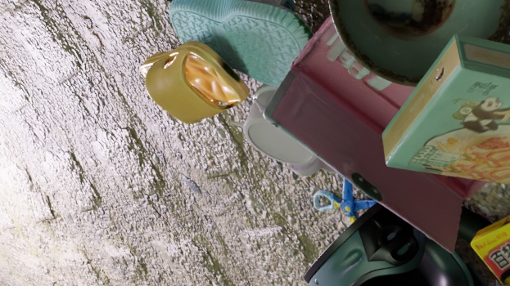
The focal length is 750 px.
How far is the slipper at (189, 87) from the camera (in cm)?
96.9
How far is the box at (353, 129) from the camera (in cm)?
72.1
